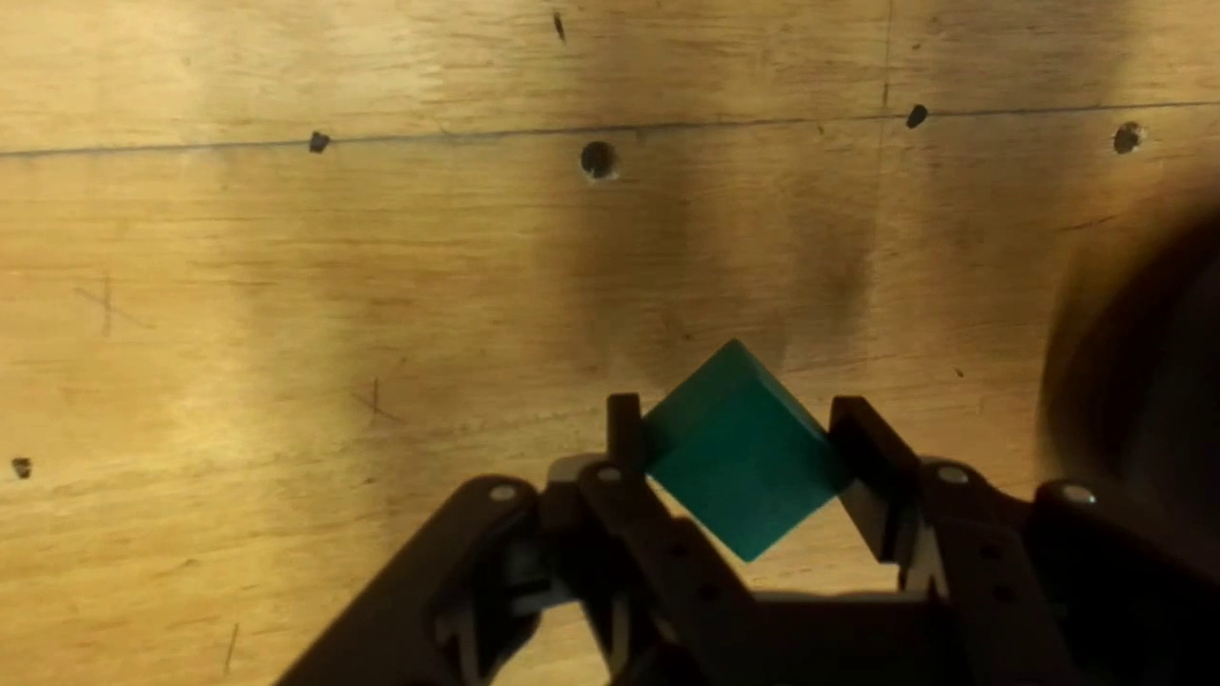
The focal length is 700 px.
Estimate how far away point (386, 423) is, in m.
0.189
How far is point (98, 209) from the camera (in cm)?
16.2
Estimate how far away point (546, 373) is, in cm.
19.4
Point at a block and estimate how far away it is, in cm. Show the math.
Pixel: (747, 468)
Opposite edges: (676, 388), (801, 521)
Apparent size = sqrt((801 - 676)^2 + (521 - 388)^2) = 183 px
Real size ≈ 3.9 cm
Depth = focal length * real size / apparent size = 700 * 3.9 / 183 = 14.9 cm
